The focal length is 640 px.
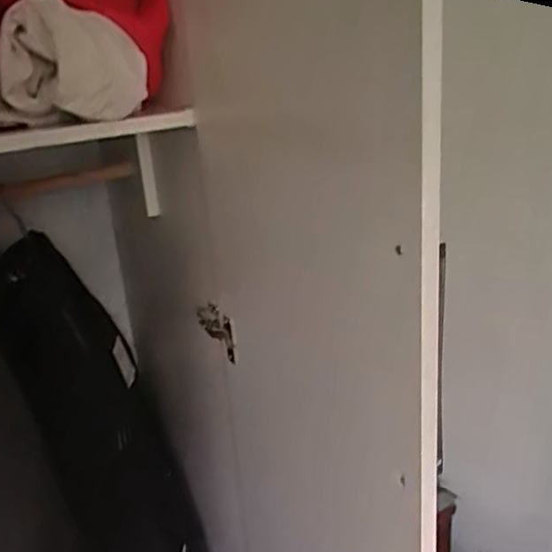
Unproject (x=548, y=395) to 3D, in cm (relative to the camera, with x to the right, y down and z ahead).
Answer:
(44.3, 19.4, 102.7)

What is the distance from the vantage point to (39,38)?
623 millimetres

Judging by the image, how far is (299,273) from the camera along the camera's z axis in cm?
86.6

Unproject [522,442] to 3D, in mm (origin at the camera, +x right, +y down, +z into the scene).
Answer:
(431, 291, 1106)

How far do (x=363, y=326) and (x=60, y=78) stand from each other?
46.9cm

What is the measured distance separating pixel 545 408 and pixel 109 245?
0.798 metres

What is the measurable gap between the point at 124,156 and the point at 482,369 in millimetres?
653

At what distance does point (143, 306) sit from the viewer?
3.821ft

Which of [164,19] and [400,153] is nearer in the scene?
[400,153]

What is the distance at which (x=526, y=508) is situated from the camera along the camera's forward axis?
115.5cm

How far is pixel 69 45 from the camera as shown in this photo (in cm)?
62.7

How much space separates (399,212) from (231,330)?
10.57 inches

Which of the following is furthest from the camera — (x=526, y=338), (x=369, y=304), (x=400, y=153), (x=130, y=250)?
(x=130, y=250)

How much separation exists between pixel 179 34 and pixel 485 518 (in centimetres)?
100.5

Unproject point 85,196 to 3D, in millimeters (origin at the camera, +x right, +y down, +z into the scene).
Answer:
(-314, -131, 1077)

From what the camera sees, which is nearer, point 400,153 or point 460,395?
point 400,153

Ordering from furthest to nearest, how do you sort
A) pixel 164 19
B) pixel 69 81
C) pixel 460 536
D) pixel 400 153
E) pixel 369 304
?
1. pixel 460 536
2. pixel 369 304
3. pixel 164 19
4. pixel 69 81
5. pixel 400 153

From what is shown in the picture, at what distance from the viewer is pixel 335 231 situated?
73.8 centimetres

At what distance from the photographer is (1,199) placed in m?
0.864

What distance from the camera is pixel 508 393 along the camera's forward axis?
105.8 centimetres

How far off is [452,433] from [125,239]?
2.223ft

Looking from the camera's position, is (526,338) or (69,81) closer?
(69,81)

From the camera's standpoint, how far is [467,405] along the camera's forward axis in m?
1.112
